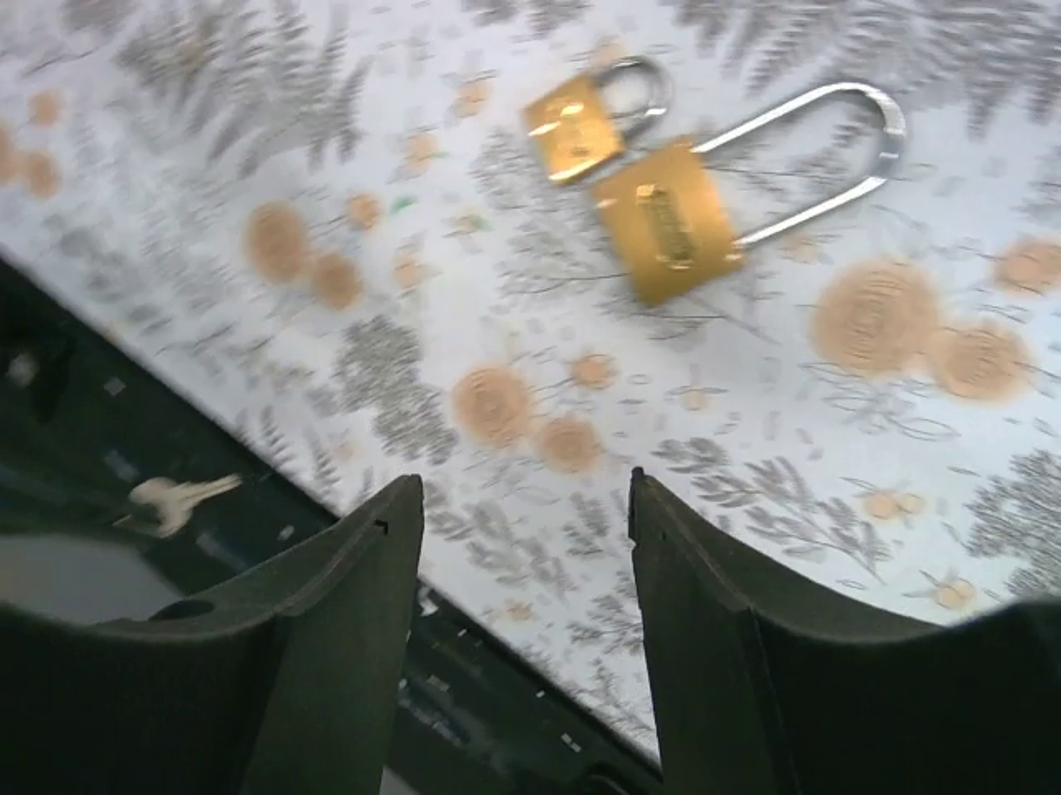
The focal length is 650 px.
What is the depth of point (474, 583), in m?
0.348
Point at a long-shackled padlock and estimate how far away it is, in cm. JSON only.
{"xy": [660, 211], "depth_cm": 26.1}
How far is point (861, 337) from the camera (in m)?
0.261
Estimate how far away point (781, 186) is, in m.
0.259
